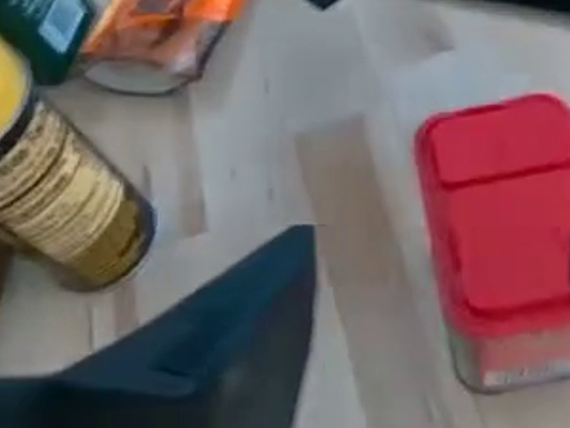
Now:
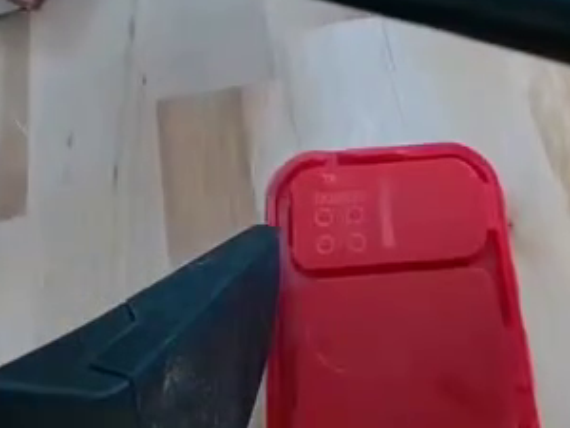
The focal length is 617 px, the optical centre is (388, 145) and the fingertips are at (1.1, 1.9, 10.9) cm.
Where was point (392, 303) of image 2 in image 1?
[511, 196]
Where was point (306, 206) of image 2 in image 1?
[443, 146]
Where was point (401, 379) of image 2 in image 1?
[526, 243]
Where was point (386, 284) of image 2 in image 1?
[504, 186]
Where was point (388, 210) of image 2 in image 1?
[499, 140]
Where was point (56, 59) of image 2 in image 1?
[213, 117]
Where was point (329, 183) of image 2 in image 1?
[456, 129]
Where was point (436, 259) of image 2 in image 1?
[537, 166]
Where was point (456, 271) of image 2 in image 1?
[554, 172]
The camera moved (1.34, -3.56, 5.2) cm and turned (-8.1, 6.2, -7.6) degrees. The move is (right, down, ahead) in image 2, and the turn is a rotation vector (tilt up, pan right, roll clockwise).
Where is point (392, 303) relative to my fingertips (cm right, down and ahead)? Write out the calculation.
Match in image 1: (511, 196)
Lens distortion: small
With the camera's turn undone = (511, 196) rotated by (8.1, -6.2, 7.6) degrees = (441, 120)
Disparity in y = 120 − 303 = -183 px
Pixels from centre = 120 − 145 = -25 px
Depth = (focal length × move down − pixels from centre × move ahead) / disparity = (617 × (-3.56) − (-25) × 5.2) / (-183) = (-2196.52 − (-130)) / (-183) = -2066.52 / (-183) = 11.3 cm
Right of the camera = (x − centre x) × depth / focal length = (392 − 388) × 11.3 / 617 = 0.1 cm
Down from the camera = (y − centre y) × depth / focal length = (303 − 145) × 11.3 / 617 = 2.9 cm
From the fingertips = (right, down, depth) − fingertips = (0.1, 2.9, 11.3) − (1.1, 1.9, 10.9) = (-1.0, 1.0, 0.4) cm
Is that point where the fingertips would close? maybe
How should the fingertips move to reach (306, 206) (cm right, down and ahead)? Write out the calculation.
Match in image 1: (443, 146)
Lens distortion: small
With the camera's turn undone = (443, 146) rotated by (8.1, -6.2, 7.6) degrees = (382, 61)
Disparity in y = 61 − 206 = -145 px
Pixels from centre = 61 − 145 = -84 px
Depth = (focal length × move down − pixels from centre × move ahead) / disparity = (617 × (-3.56) − (-84) × 5.2) / (-145) = (-2196.52 − (-436.8)) / (-145) = -1759.72 / (-145) = 12.1 cm
Right of the camera = (x − centre x) × depth / focal length = (306 − 388) × 12.1 / 617 = -1.6 cm
Down from the camera = (y − centre y) × depth / focal length = (206 − 145) × 12.1 / 617 = 1.2 cm
From the fingertips = (right, down, depth) − fingertips = (-1.6, 1.2, 12.1) − (1.1, 1.9, 10.9) = (-2.7, -0.7, 1.2) cm
Is that point where the fingertips would close? maybe
